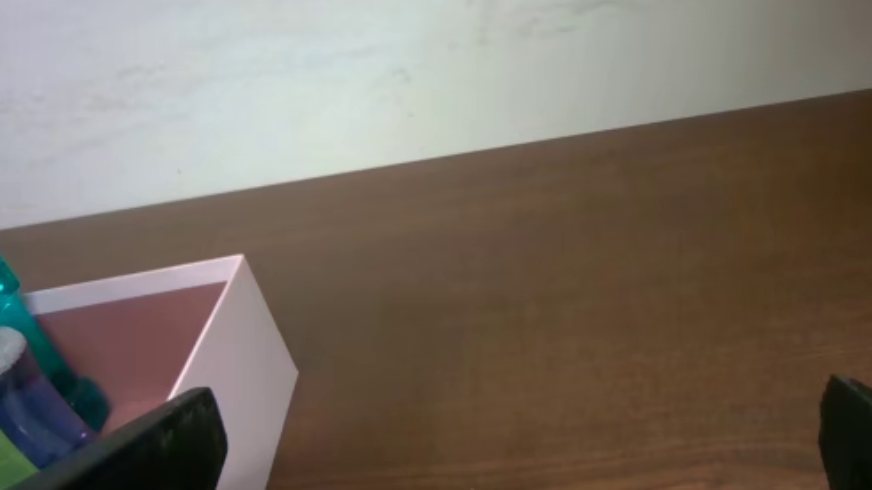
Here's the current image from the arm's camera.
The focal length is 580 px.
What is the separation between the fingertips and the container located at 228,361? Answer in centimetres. 22 centimeters
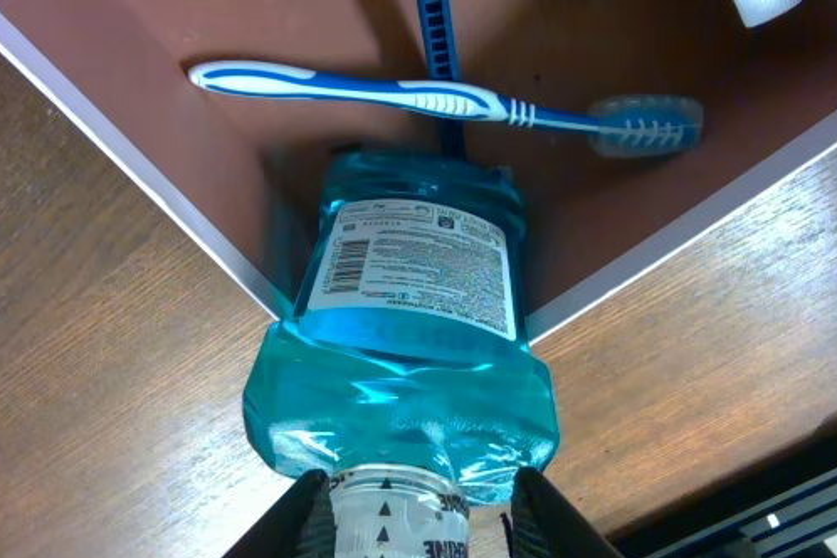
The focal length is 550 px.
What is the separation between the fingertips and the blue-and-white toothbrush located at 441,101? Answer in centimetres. 15 centimeters
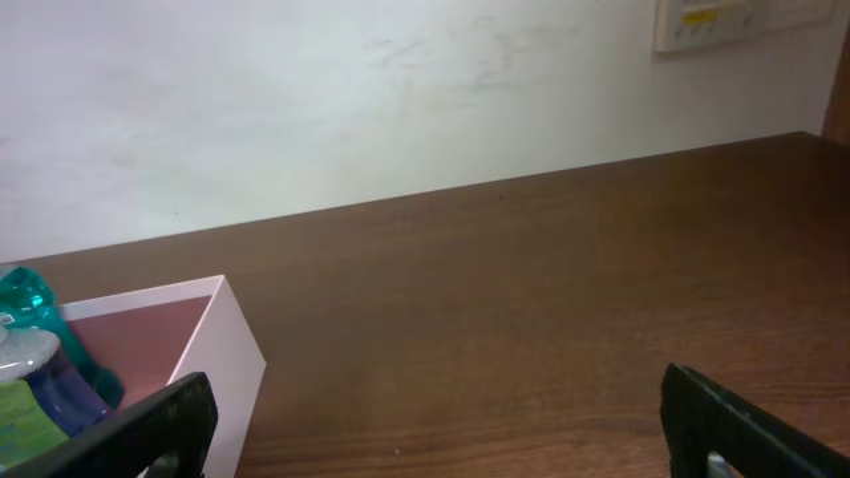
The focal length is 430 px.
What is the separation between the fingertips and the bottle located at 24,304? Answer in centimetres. 33 centimeters
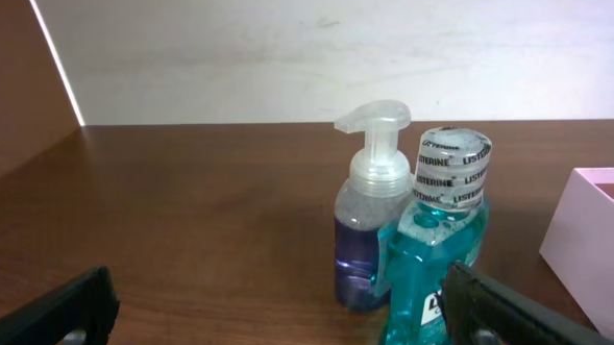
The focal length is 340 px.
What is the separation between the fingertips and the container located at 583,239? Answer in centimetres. 29 centimeters
